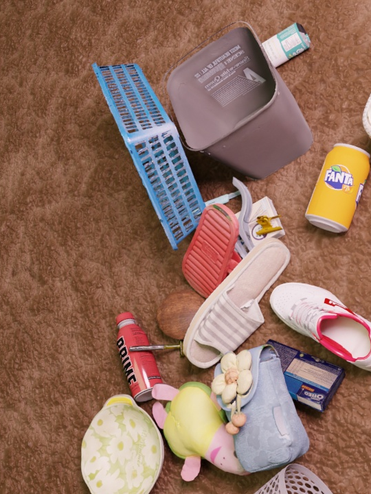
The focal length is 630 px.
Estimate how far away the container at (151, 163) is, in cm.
119.8
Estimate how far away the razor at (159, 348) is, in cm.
121.1
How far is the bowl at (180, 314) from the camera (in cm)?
121.8
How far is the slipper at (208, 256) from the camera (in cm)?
114.8
